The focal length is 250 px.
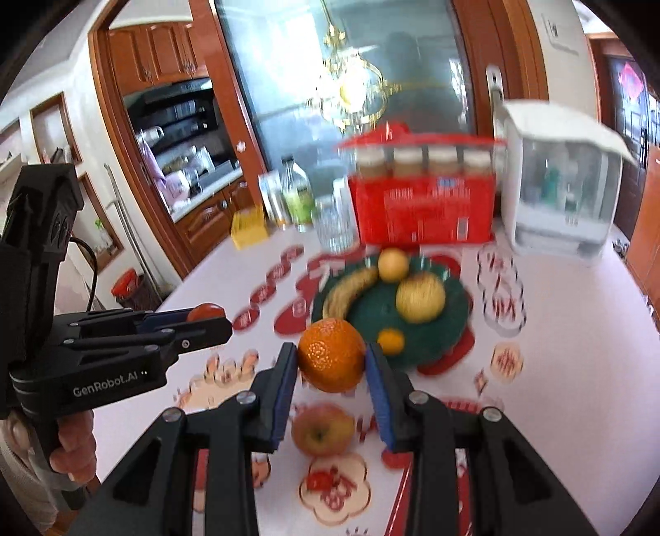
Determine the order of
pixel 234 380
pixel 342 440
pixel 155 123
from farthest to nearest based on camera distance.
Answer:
pixel 155 123
pixel 234 380
pixel 342 440

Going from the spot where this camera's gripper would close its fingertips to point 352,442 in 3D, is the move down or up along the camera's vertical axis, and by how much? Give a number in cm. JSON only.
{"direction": "down", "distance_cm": 14.2}

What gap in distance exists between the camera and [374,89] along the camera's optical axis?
44.6 cm

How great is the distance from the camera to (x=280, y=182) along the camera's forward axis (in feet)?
2.22

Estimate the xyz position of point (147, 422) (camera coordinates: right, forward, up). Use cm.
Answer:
(-31.3, 29.4, -23.6)

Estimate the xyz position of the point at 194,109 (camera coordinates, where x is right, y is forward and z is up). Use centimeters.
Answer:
(-116.7, 154.0, 149.4)

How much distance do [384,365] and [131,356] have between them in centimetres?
10.1

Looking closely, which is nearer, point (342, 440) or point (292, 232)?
point (342, 440)

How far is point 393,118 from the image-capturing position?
48.3cm

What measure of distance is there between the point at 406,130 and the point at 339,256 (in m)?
0.29

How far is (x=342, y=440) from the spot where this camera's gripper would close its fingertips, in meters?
0.14

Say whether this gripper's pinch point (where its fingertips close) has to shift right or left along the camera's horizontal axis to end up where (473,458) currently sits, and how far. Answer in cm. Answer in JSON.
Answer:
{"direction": "right", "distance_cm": 4.5}

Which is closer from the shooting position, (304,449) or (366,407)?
(304,449)

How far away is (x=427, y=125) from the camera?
46.7 centimetres

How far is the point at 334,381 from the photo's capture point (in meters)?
0.11

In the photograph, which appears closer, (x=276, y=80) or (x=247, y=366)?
(x=247, y=366)

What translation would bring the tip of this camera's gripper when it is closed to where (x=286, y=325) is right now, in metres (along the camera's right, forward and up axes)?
(-0.074, 0.273, -0.032)

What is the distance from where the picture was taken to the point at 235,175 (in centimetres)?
158.2

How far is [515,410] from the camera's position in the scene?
0.21 metres

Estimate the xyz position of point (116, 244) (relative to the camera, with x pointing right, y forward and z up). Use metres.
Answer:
(-1.365, 1.157, 0.251)

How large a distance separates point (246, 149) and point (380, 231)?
47.8 centimetres

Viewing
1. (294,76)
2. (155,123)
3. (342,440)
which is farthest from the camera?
(155,123)

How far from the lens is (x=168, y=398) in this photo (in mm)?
329

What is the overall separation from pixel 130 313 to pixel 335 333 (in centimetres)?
14.2

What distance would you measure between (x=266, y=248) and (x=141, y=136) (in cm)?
113.5

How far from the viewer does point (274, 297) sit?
1.522 ft
